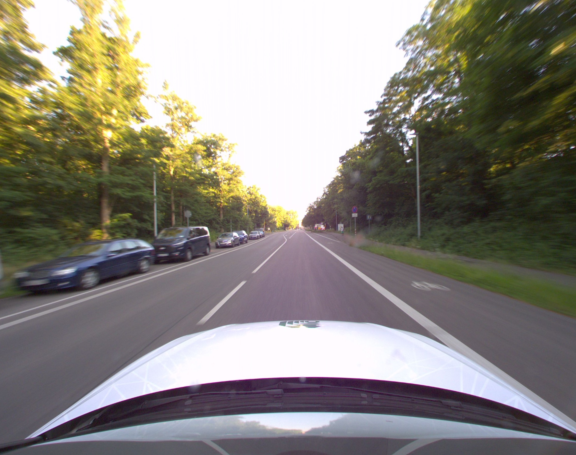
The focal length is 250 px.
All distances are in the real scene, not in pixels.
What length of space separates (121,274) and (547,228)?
59.4 ft

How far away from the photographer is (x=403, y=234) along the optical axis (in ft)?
69.7

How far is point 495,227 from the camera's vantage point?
43.4 ft

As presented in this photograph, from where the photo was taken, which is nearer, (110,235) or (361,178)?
(110,235)

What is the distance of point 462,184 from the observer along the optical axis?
17055mm

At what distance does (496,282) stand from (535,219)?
12.8 meters

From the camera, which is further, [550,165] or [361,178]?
[361,178]

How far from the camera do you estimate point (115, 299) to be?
6195 mm

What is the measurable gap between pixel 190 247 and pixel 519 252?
1580 cm

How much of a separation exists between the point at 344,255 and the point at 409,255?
4112mm

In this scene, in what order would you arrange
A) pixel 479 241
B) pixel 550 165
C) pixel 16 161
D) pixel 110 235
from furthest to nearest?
pixel 110 235 > pixel 16 161 > pixel 479 241 > pixel 550 165

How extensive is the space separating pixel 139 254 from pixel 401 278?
980cm

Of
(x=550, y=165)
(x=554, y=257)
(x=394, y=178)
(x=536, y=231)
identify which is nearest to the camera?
(x=554, y=257)

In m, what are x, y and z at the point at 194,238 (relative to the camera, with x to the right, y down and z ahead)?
(-5.49, 0.67, 14.81)

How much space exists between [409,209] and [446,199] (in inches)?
391

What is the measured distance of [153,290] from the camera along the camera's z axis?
704 cm

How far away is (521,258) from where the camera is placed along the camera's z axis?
978cm

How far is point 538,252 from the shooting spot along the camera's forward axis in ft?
31.5

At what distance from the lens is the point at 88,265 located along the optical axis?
766 cm

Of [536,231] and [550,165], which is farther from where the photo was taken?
[536,231]

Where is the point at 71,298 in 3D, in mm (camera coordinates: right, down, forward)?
(-5630, 1829, 6647)

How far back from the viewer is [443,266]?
8304mm

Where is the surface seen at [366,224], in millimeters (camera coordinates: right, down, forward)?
(11761, -440, 36556)
